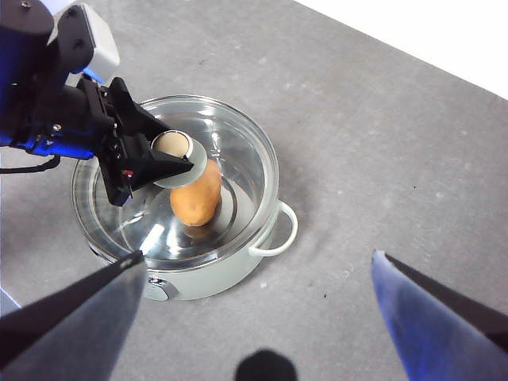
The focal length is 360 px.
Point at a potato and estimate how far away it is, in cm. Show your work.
Location: (193, 202)
Endpoints: (177, 216), (220, 180)
Size in the image = sqrt((220 - 177)^2 + (216 - 180)^2) = 56 px
True size ≈ 7.2 cm
Distance = focal length * true size / size in the image = 360 * 7.2 / 56 = 46.3 cm
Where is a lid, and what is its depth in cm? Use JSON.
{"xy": [145, 224], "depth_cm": 49.8}
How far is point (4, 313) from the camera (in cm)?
47.0
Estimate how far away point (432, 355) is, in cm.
9.5
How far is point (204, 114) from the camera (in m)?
0.47
